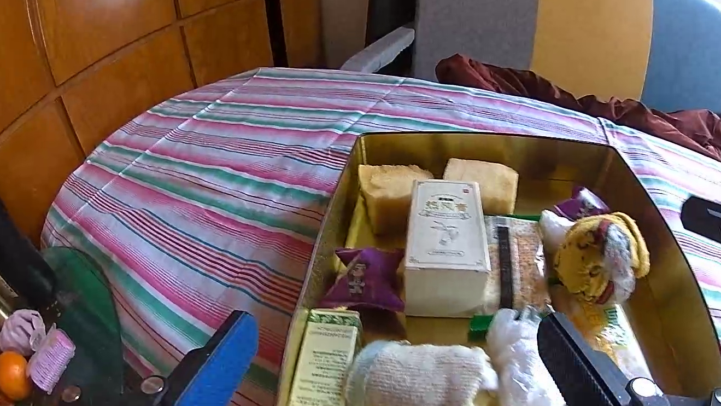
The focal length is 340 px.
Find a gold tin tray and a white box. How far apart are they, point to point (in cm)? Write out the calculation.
Gold tin tray: pixel (667, 247), depth ≈ 20.9 cm
White box: pixel (446, 247), depth ≈ 20.8 cm
Offset in the image plane ≈ 19.2 cm
Depth offset = 20.9 - 20.8 = 0.1 cm
Total distance = √(offset in the image plane² + depth offset²) = √(19.2² + 0.1²) = 19.2 cm
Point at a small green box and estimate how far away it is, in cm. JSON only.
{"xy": [326, 365], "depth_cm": 17.1}
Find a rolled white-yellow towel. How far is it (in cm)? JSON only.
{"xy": [421, 389], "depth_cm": 14.8}
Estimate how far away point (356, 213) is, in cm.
30.5
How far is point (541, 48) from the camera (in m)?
0.857
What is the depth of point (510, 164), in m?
0.336
